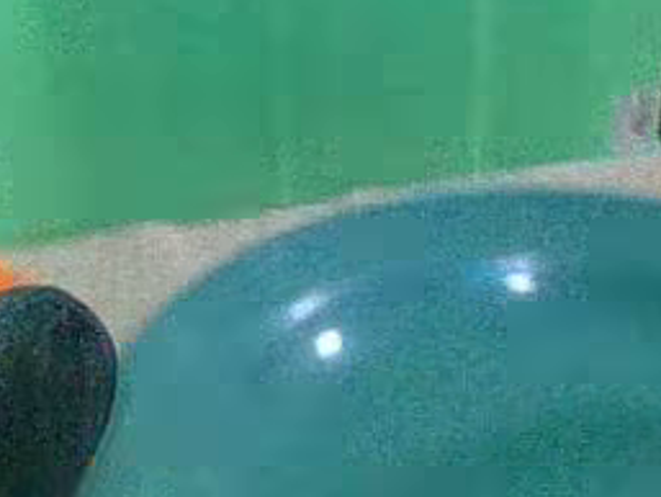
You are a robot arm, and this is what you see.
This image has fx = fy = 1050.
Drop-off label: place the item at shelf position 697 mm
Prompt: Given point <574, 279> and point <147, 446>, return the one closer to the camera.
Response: point <147, 446>

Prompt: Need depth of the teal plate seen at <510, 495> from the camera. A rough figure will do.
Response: 25cm

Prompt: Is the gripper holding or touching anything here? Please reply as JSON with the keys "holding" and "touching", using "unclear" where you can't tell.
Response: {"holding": "unclear", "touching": "unclear"}

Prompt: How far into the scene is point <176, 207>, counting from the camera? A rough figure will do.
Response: 41cm

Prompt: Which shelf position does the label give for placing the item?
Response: 697 mm

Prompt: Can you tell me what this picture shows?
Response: A blurry close-up shows a shiny, rounded teal object on a pale surface, with a green area behind it and a dark rounded tip at the left edge.

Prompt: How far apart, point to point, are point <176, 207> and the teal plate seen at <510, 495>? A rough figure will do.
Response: 21cm

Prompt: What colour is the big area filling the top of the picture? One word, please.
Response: Green

